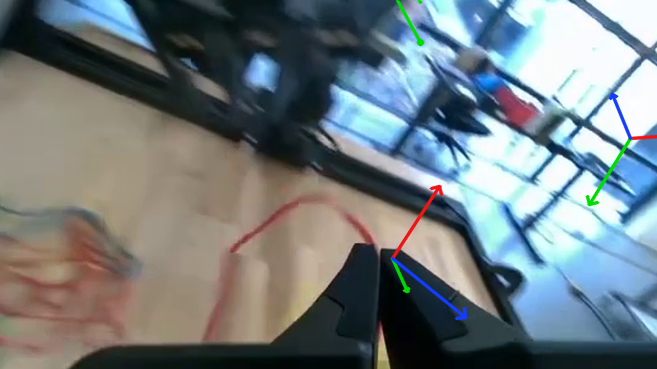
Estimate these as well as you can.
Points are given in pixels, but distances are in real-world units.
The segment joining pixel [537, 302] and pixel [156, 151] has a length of 267 cm.
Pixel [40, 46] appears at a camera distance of 53 cm.
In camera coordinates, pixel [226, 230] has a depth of 45 cm.
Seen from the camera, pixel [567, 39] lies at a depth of 340 cm.
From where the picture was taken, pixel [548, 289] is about 270 cm away.
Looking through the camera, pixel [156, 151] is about 50 cm away.
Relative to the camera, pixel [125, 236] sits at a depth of 38 cm.
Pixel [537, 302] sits 250 cm from the camera.
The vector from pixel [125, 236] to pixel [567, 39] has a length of 403 cm.
